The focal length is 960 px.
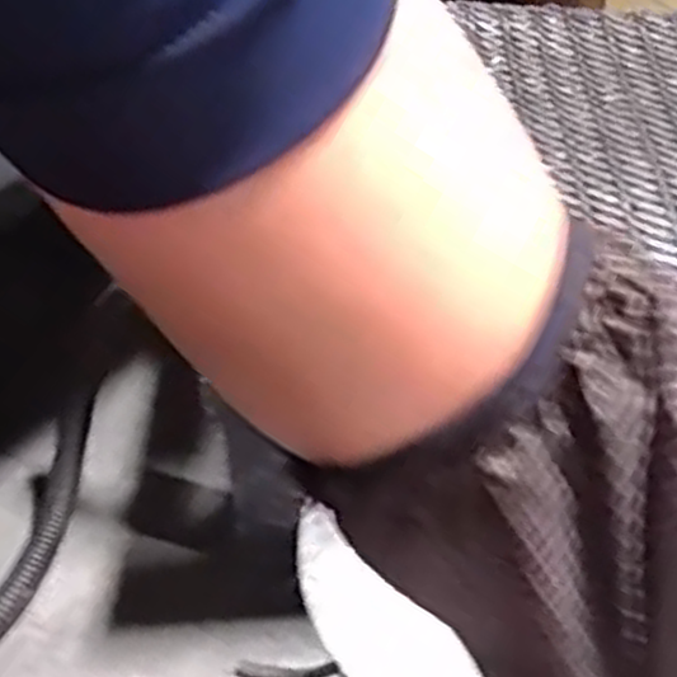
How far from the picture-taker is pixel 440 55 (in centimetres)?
18.4

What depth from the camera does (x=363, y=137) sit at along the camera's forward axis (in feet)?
0.563

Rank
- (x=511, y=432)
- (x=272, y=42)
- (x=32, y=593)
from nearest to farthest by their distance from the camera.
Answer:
1. (x=272, y=42)
2. (x=511, y=432)
3. (x=32, y=593)

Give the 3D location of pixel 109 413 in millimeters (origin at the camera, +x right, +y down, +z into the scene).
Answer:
(-167, 53, 758)

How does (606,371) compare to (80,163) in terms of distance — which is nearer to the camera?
(80,163)

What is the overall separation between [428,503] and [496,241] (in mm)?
56

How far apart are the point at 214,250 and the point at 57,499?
0.556 metres

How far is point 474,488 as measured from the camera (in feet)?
0.641

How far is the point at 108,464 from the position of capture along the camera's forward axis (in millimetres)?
743

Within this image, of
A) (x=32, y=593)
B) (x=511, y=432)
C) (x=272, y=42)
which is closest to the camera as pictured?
(x=272, y=42)

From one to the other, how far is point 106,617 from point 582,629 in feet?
1.708

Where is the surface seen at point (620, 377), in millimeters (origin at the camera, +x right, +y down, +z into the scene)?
(57, 8, 193)

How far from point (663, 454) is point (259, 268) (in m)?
0.091

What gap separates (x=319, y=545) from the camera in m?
0.428

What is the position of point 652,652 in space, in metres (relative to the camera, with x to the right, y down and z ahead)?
(0.067, 0.067, 0.208)

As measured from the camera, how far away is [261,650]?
2.102 ft

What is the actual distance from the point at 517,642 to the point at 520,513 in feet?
0.120

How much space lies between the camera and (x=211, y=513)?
0.710 m

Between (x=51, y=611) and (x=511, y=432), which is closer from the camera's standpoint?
(x=511, y=432)

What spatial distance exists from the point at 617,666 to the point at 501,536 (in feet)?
0.139

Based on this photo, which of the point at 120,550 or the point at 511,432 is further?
the point at 120,550

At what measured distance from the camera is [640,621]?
0.206m

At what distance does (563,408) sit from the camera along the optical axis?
0.629 feet
